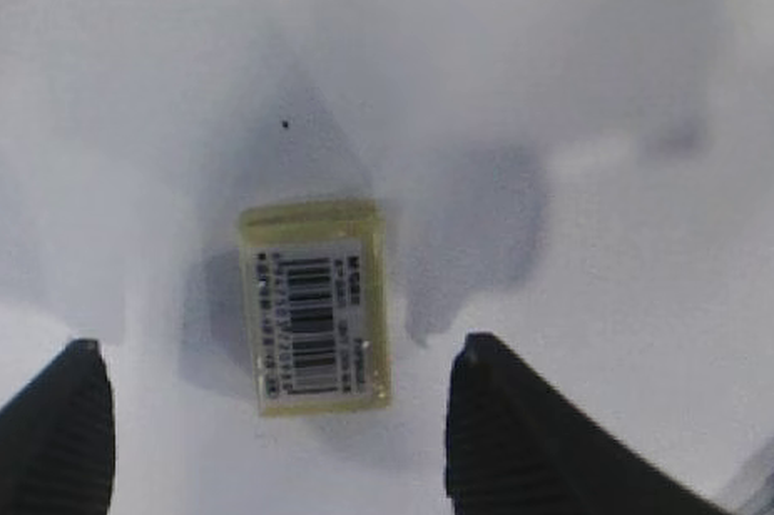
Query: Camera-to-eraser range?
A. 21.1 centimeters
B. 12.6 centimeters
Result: B
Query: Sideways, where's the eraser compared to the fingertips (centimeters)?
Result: 0.6 centimeters to the right
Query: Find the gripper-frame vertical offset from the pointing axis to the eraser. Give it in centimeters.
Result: 0.5 centimeters up
